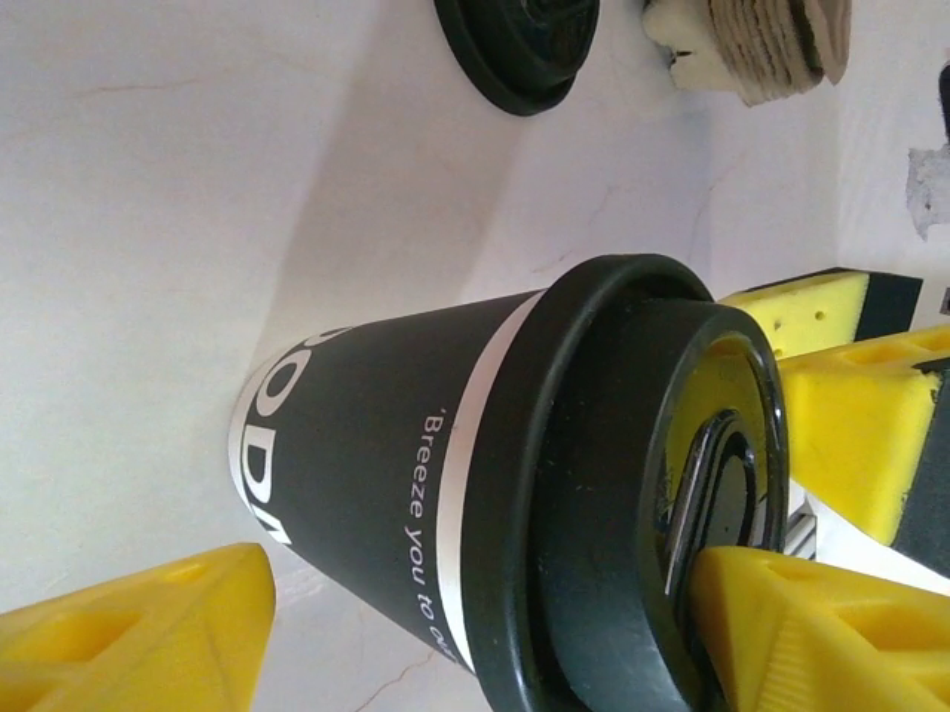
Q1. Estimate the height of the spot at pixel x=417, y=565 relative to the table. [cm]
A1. 8.8 centimetres.

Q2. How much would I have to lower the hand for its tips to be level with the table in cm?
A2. 9.3 centimetres.

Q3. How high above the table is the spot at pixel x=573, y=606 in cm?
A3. 11.3 centimetres.

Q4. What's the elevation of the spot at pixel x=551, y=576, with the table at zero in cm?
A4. 11.0 centimetres.

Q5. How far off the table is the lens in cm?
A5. 15.4 centimetres.

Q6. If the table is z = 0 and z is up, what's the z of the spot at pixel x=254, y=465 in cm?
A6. 2.0 centimetres.

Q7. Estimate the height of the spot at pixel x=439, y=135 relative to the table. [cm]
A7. 0.0 centimetres.

